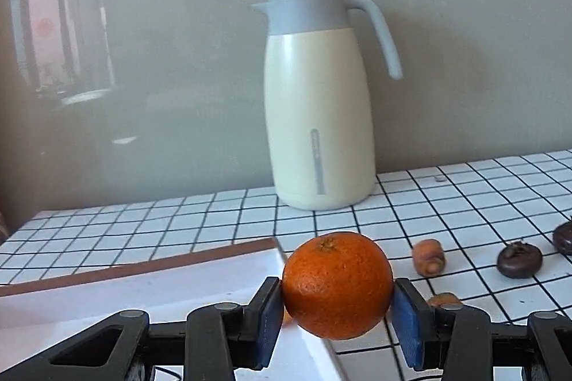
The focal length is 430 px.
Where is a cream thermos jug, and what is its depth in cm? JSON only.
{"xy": [317, 102], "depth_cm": 48.2}
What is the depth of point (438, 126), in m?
0.640
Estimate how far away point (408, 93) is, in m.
0.621
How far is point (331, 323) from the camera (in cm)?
13.5
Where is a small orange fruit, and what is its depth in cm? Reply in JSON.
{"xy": [337, 281], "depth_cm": 13.4}
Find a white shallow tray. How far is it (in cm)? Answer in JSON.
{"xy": [4, 325], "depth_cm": 30.7}
